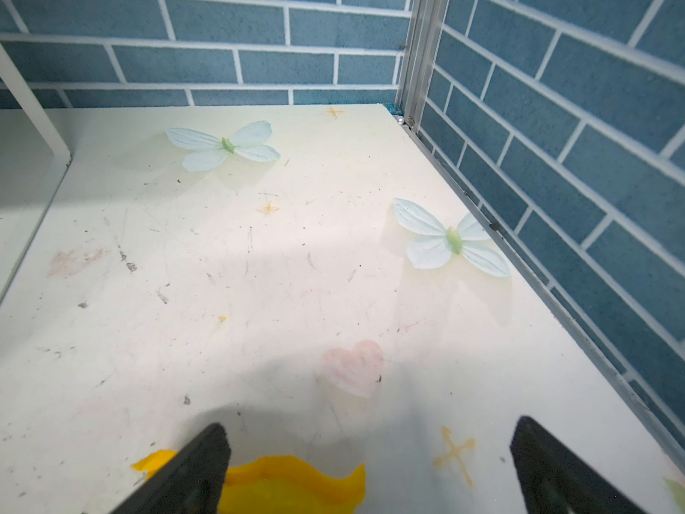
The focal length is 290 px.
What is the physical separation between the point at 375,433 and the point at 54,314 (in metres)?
0.196

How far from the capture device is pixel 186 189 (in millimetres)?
264

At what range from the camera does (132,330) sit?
17.8 cm

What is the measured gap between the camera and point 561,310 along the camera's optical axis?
0.264 meters

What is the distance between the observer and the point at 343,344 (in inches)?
7.11

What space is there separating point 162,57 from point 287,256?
0.964ft

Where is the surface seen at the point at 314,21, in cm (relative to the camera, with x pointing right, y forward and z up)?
(-3.1, 36.3, 26.4)

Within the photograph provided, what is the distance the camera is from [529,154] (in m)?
0.280

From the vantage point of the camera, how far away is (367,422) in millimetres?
152

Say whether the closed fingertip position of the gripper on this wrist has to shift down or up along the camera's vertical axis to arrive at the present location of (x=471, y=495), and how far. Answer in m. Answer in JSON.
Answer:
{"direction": "down", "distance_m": 0.055}

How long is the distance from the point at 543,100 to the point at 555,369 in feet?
0.732

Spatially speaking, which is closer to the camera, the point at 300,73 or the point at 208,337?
the point at 208,337

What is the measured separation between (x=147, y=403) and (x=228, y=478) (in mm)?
57

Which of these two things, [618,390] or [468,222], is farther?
[468,222]

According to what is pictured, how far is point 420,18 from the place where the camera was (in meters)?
0.378

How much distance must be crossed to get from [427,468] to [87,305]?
21.4 cm

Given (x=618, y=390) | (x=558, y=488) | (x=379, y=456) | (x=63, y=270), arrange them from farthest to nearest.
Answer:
(x=63, y=270), (x=618, y=390), (x=379, y=456), (x=558, y=488)

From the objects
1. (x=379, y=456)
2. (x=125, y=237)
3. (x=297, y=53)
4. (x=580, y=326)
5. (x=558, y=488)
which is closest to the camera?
(x=558, y=488)

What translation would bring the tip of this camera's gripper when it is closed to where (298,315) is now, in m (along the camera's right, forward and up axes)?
(-0.034, 0.099, 0.017)

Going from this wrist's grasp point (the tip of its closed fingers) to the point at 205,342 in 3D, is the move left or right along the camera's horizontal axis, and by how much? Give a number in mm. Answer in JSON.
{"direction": "left", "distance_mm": 86}

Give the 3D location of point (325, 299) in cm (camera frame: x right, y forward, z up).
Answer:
(-1.0, 20.1, -2.8)

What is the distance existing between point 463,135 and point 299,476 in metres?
0.376

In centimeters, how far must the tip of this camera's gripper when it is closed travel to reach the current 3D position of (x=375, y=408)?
7.1

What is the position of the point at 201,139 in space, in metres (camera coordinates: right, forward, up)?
(-0.144, 0.318, 0.113)

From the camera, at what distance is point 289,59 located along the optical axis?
0.382 m

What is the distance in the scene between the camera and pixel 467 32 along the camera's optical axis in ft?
1.091

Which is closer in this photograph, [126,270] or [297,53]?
[126,270]
